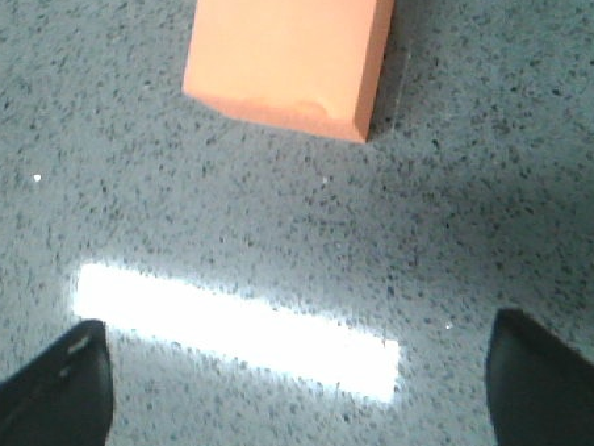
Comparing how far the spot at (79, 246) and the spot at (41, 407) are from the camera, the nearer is the spot at (41, 407).
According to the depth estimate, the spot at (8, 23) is 29.3 cm from the camera.
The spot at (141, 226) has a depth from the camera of 28.4 cm.
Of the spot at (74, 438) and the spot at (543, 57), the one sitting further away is the spot at (543, 57).
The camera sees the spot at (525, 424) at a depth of 10.3 cm.
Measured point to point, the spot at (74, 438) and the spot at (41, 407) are 1.4 cm apart.
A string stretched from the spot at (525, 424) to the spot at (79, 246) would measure 22.9 cm.
